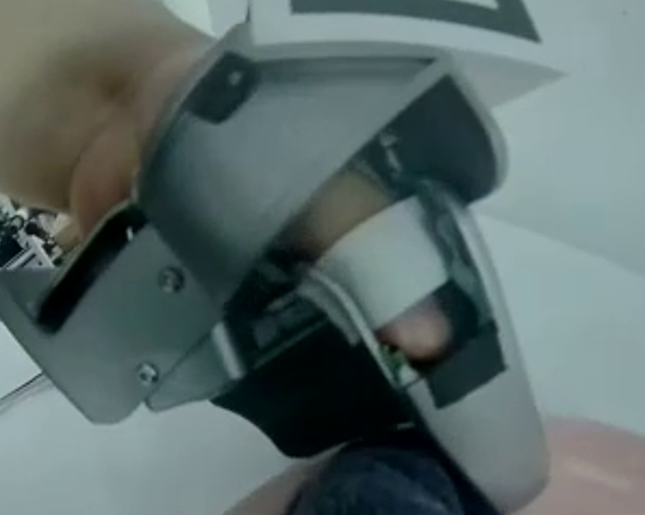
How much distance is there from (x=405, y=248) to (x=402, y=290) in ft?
0.034

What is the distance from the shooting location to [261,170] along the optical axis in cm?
6.5

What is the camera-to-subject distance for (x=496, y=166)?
6.8 cm

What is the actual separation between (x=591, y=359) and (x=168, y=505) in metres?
0.270

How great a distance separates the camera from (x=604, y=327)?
17.0cm

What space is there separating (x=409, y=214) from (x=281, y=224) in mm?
35

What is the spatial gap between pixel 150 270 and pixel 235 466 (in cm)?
12.5

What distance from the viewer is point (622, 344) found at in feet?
0.507

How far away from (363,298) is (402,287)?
0.034ft

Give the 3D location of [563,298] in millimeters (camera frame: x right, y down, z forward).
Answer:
(176, 20, 202)

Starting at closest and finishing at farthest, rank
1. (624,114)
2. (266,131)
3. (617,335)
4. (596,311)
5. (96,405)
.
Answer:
(266,131) < (96,405) < (617,335) < (596,311) < (624,114)

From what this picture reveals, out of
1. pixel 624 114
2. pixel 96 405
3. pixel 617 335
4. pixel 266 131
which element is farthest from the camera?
pixel 624 114

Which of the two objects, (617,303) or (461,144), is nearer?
(461,144)

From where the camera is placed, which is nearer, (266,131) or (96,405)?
(266,131)

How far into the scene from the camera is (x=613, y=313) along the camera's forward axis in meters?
0.178

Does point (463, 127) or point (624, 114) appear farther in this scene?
point (624, 114)

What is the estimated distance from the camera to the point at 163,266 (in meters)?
0.088

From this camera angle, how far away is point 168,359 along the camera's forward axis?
0.296 feet

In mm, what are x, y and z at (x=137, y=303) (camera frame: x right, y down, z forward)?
(-50, 10, 88)

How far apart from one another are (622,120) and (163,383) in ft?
1.246

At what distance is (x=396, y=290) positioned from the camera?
0.268 ft

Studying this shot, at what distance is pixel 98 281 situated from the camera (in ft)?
0.282

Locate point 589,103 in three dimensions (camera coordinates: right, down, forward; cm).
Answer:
(22.9, -16.3, 24.8)
